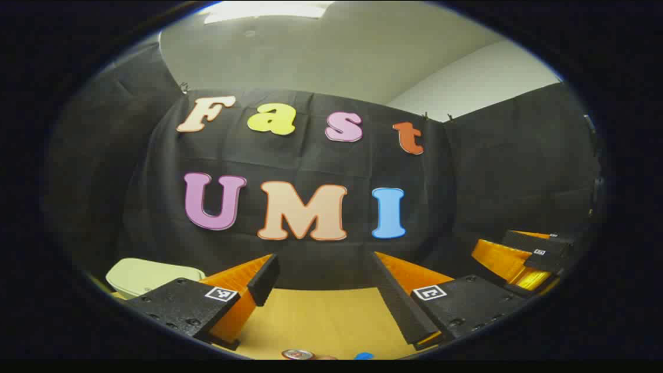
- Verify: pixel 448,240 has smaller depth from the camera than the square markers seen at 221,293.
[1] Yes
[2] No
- [2]
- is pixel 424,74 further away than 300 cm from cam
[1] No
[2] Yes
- [1]
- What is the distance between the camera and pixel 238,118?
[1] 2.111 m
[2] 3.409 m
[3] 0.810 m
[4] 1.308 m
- [3]
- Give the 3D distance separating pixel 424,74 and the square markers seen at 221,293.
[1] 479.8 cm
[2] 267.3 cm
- [2]
